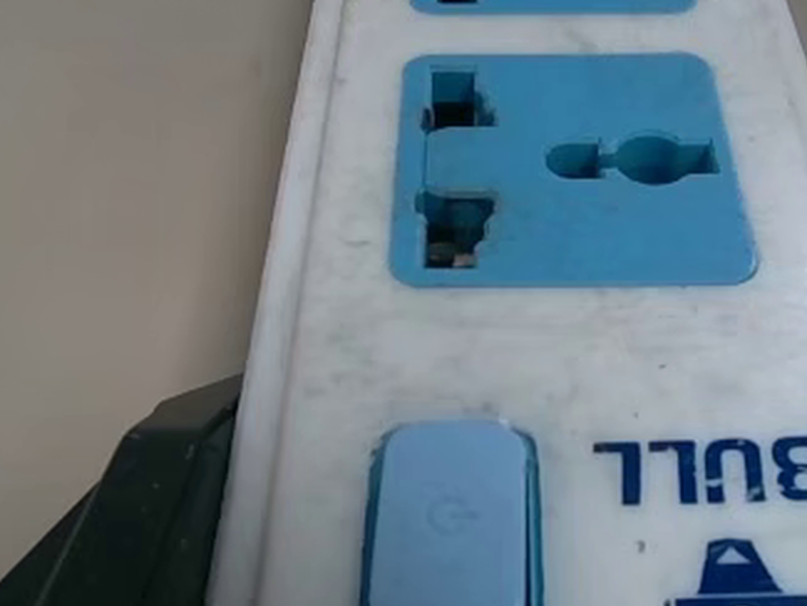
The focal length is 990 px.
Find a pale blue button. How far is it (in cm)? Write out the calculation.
Position in the image: (450, 512)
Edges: (370, 541), (526, 546)
Span in the image = sqrt((526 - 370)^2 + (546 - 541)^2) = 156 px
Actual span ≈ 1.1 cm
Distance from the camera = focal length * actual span / span in the image = 990 * 1.1 / 156 = 7.0 cm
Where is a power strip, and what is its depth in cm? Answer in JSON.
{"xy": [594, 592], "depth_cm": 6.8}
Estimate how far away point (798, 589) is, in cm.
6.8
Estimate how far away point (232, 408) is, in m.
0.084
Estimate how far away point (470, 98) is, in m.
0.103
